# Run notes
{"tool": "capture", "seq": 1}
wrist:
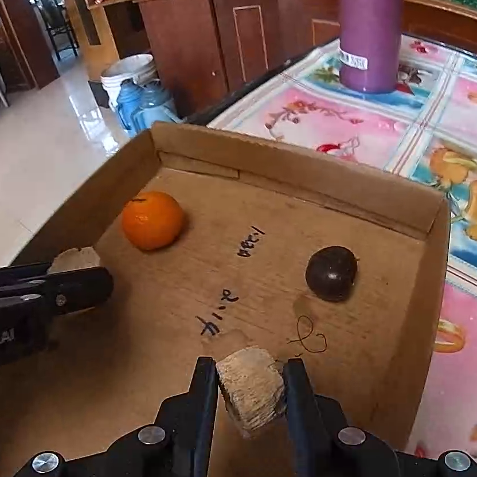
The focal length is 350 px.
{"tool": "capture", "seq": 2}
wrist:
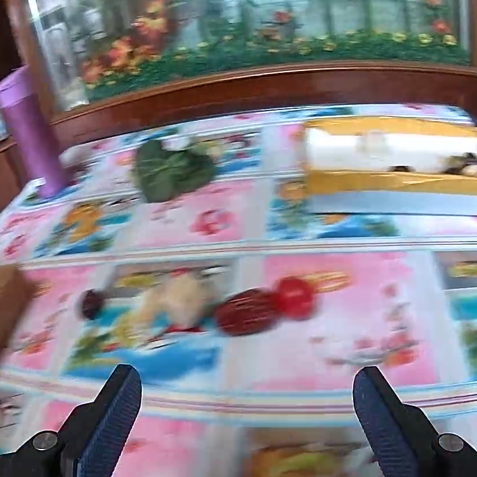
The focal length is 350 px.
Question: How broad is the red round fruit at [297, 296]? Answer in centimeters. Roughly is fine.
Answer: 3cm

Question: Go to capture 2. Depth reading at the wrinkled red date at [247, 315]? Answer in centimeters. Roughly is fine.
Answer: 23cm

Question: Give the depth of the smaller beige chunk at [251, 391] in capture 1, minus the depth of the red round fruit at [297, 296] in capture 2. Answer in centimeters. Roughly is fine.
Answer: -12cm

